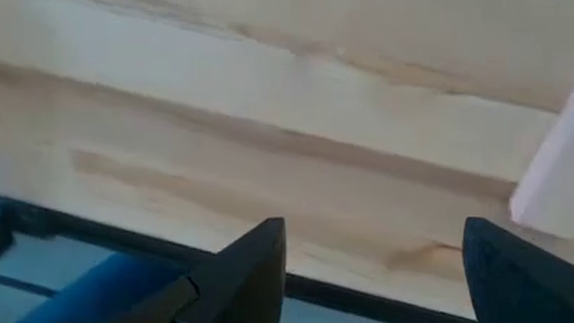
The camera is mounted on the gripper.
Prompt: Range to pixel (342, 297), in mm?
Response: 267 mm

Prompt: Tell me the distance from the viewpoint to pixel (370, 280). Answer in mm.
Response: 255 mm

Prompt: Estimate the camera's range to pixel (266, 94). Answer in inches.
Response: 8.1 in

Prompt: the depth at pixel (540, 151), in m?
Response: 0.182 m

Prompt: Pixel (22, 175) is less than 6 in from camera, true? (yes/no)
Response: no

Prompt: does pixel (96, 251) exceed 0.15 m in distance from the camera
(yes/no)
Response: yes

